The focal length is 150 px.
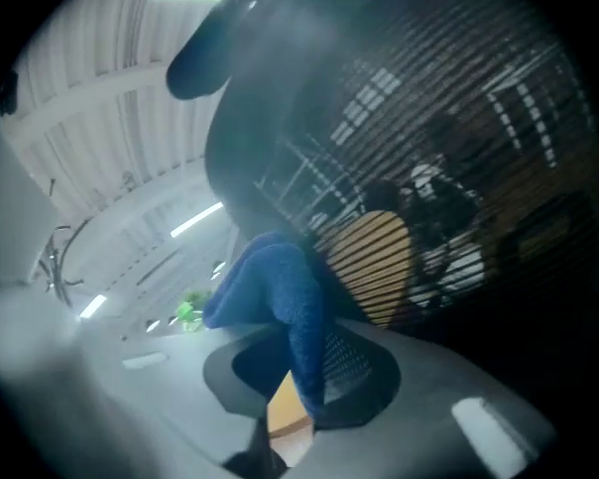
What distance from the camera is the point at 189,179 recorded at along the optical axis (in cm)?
203.7

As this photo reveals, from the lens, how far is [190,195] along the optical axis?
8.196 ft

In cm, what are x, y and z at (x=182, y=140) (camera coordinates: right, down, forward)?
(-167.7, -141.6, 161.4)

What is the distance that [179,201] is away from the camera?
2393mm

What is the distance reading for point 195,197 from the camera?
2.64 meters

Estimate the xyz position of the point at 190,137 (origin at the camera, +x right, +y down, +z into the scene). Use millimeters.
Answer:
(-1594, -1487, 1674)

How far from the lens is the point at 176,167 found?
188.3 cm

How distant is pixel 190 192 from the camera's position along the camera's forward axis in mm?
2439

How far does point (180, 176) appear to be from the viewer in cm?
193.5

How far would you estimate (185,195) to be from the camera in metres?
2.41

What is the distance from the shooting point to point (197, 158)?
2.10m
